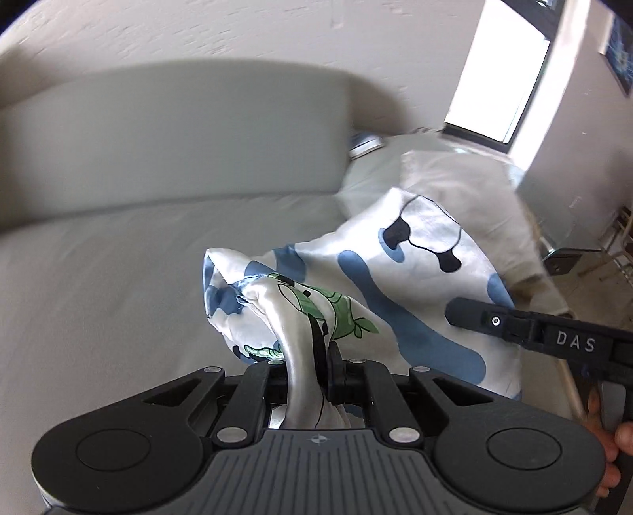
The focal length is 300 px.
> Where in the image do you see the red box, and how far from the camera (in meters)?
I don't see any red box in this image.
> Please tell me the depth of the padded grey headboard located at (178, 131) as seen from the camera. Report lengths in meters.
0.404 m
